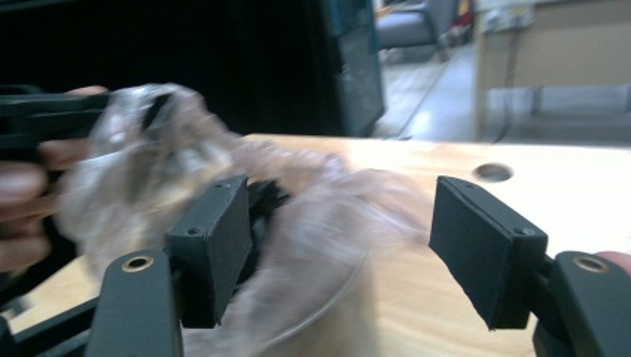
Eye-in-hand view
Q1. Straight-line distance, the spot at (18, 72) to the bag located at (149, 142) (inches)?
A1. 41.5 inches.

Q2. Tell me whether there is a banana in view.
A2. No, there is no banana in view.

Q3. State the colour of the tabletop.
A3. light wood, pale tan

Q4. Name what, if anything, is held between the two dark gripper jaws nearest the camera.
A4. nothing; the jaws are open

